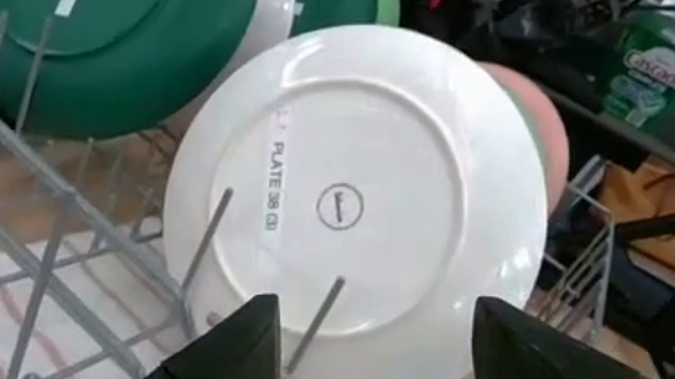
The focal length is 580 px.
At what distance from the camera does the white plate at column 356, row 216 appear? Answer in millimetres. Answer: Roughly 303 mm.
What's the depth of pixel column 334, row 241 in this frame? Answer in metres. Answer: It's 0.303 m away.
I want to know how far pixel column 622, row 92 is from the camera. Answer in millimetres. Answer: 1300 mm, roughly.
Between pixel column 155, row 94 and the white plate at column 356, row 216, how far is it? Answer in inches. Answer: Around 7.7 in, point to point.
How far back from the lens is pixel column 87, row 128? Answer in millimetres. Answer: Estimated at 425 mm.
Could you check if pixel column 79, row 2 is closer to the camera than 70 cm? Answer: Yes.
